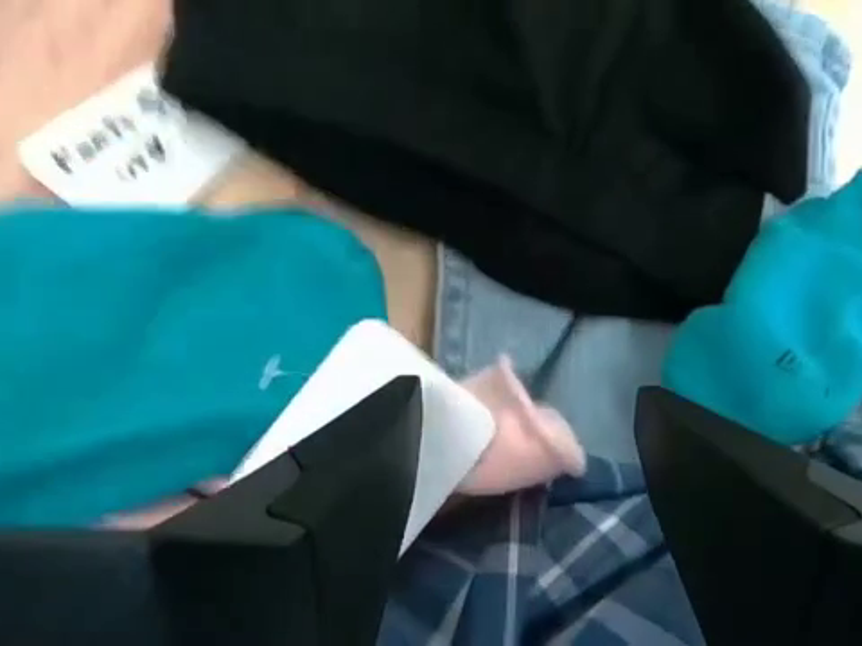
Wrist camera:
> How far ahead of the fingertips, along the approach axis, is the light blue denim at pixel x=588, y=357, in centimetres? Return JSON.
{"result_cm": 8.2}
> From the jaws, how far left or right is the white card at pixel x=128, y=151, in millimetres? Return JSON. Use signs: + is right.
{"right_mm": -104}
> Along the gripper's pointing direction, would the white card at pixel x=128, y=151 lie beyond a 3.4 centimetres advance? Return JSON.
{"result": true}
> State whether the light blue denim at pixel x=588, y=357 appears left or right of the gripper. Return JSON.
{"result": "right"}
